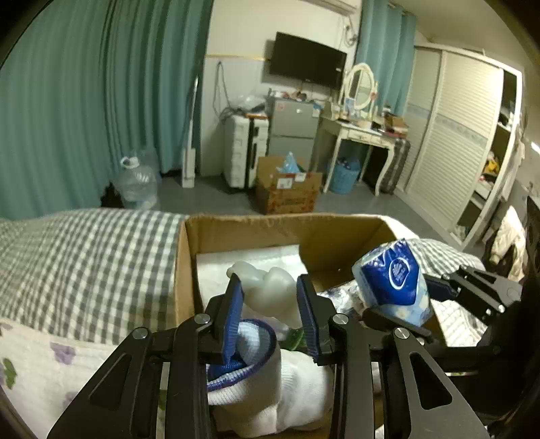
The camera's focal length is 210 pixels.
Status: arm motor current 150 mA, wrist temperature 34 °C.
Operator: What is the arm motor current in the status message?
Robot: 150 mA
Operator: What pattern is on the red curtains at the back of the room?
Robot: The curtains are blue-green, not red.
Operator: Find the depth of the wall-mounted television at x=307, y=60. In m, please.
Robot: approx. 1.37 metres
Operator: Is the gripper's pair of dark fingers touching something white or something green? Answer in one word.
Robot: White
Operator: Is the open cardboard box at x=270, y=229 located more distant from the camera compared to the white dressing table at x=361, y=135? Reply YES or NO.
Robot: NO
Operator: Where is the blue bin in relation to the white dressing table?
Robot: The blue bin is under the white dressing table.
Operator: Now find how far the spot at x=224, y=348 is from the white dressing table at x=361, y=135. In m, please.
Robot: approx. 1.93 metres
